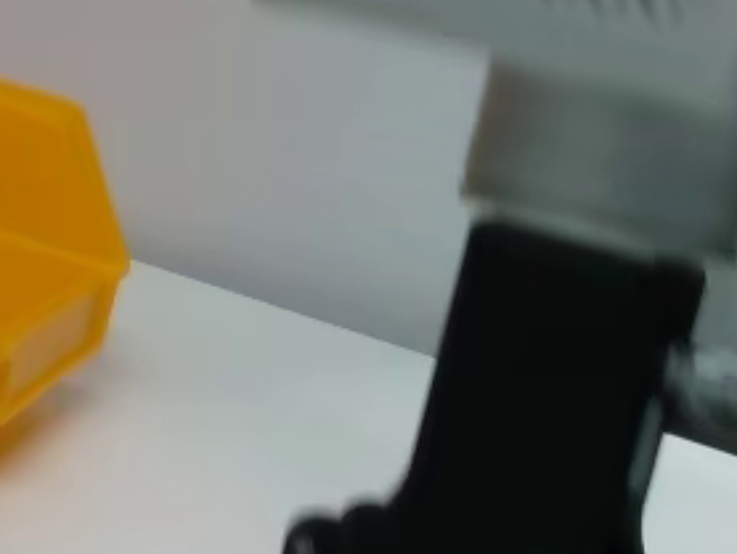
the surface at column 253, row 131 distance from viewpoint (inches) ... 35.9
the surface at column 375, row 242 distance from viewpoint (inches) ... 36.1
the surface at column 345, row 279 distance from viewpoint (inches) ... 36.4
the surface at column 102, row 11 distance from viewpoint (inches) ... 35.8
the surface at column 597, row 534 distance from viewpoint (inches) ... 12.4
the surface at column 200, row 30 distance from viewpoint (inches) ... 35.5
